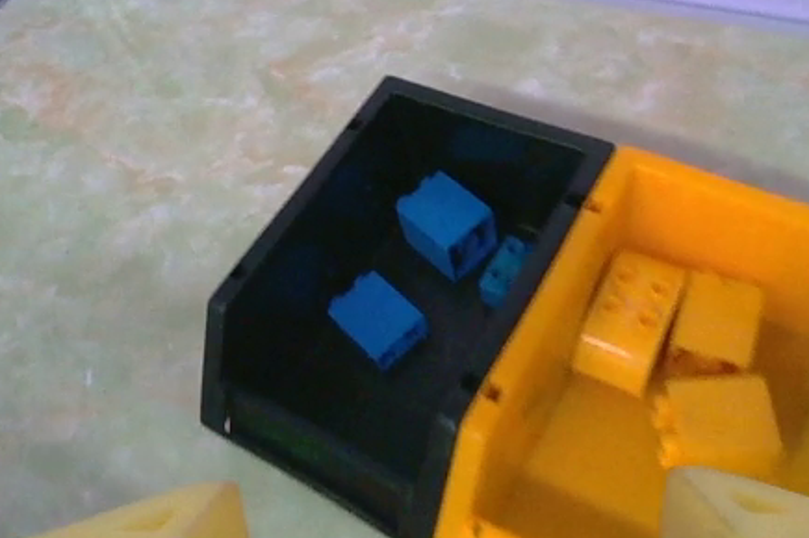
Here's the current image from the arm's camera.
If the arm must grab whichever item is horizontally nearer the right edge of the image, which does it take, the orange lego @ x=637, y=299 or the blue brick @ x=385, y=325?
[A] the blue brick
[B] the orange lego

B

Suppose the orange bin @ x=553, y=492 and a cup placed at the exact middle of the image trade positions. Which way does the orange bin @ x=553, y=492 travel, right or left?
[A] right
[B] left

B

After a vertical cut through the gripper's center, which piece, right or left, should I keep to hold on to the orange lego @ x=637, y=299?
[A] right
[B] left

A

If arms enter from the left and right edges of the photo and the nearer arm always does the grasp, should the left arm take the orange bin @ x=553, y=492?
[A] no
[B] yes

A

